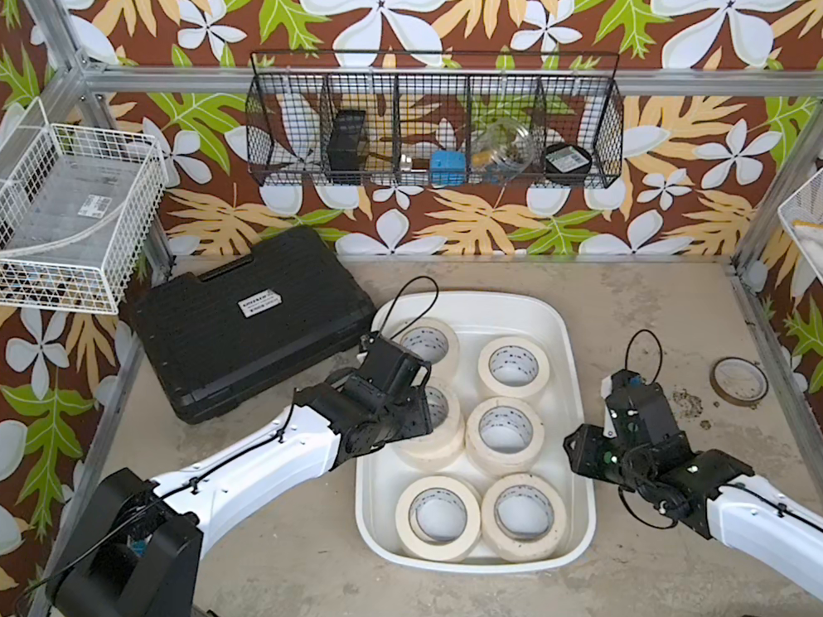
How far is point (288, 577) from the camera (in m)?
0.845
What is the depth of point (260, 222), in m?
1.205
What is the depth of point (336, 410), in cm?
63.0
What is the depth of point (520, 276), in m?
1.223
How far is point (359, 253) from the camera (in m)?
1.279
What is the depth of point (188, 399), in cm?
94.9
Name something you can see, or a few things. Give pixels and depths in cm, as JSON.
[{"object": "white plastic storage tray", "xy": [498, 479], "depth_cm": 86.6}, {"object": "blue box in basket", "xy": [448, 166], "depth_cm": 96.9}, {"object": "black plastic tool case", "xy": [236, 327], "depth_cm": 105.1}]
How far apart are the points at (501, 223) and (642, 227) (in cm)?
28.7
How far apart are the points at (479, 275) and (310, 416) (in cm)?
68.6
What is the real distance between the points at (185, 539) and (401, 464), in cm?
53.9
